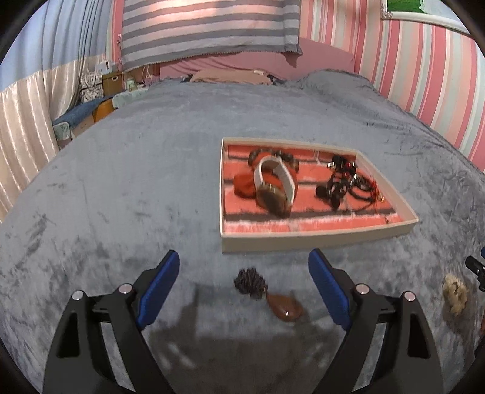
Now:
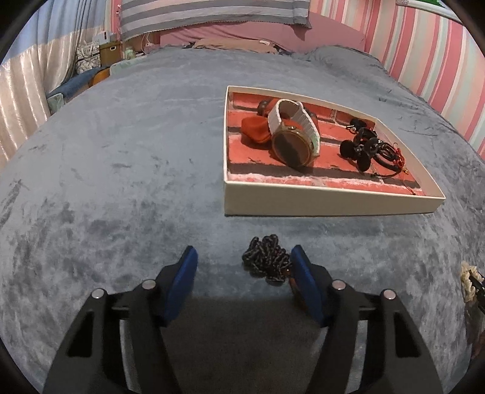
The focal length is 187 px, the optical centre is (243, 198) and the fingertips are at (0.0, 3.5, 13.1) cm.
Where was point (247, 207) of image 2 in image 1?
[238, 249]
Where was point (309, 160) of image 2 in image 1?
[286, 209]
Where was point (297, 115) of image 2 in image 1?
[277, 168]
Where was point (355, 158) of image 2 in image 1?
[328, 198]
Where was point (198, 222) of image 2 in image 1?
[204, 258]
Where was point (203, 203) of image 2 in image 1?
[207, 245]
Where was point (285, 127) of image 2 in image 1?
[265, 186]
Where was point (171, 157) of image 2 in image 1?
[180, 207]
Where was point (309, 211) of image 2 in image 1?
[284, 248]
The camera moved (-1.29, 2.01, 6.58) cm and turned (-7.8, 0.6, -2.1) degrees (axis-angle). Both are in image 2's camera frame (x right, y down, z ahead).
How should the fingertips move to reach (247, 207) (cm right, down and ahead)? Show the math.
In image 1: (238, 249)
Lens distortion: too large to triangulate
Depth ≈ 13.6 cm
Right of the camera = (x − centre x) × depth / focal length = (247 − 243) × 13.6 / 187 = 0.3 cm
Down from the camera = (y − centre y) × depth / focal length = (207 − 198) × 13.6 / 187 = 0.7 cm
From the fingertips = (right, down, depth) − fingertips = (0.3, 0.7, 13.6) − (0.0, 3.5, 13.1) = (0.3, -2.8, 0.5) cm
Between the fingers? no
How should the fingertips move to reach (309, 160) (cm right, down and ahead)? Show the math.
In image 1: (286, 209)
Lens distortion: too large to triangulate
Depth ≈ 17.5 cm
Right of the camera ≈ 6.6 cm
Down from the camera ≈ -3.8 cm
From the fingertips = (right, down, depth) − fingertips = (6.6, -3.8, 17.5) − (0.0, 3.5, 13.1) = (6.6, -7.3, 4.4) cm
Between the fingers? no
